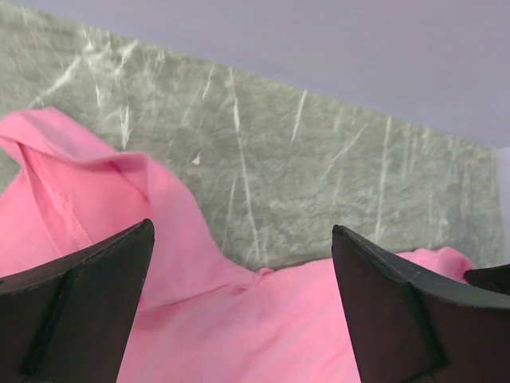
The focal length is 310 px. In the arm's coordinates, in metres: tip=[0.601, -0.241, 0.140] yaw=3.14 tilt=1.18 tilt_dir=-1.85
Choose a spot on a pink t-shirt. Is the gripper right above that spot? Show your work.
Pink t-shirt: at (215, 321)
Where the gripper would land: (171, 240)
Gap right in the picture ≈ 0.045 m
Gap up in the picture ≈ -0.063 m
Picture right, in the arm's axes = (cos(yaw), sin(yaw)) = (cos(3.14), sin(3.14)) = (-1.000, 0.002)
Picture up, in the arm's axes = (-sin(yaw), cos(yaw)) = (-0.002, -1.000)
Move = gap right × picture right + gap up × picture up = 0.045 × (-1.000, 0.002) + (-0.063) × (-0.002, -1.000) = (-0.045, 0.063) m
Target = tip + move = (0.601, -0.241) + (-0.045, 0.063) = (0.556, -0.178) m
Distance to move = √((-0.045)² + 0.063²) = 0.077 m
Lined up (within 0.02 m)? 0.077 ≥ 0.02, so no
